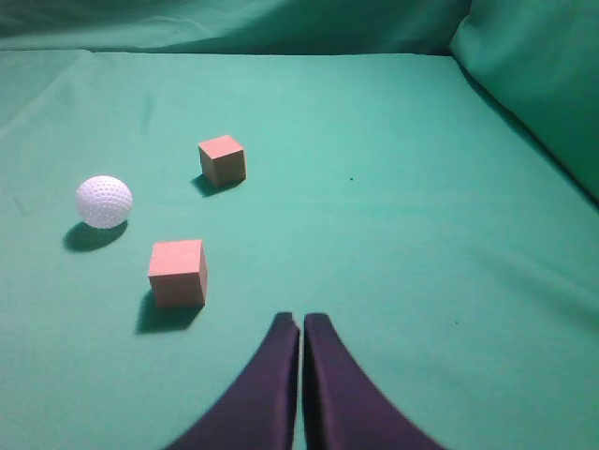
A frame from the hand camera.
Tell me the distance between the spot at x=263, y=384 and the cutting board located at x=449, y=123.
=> No cutting board in view, so I can't say.
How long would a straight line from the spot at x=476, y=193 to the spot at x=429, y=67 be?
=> 0.287 m.
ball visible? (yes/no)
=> Yes.
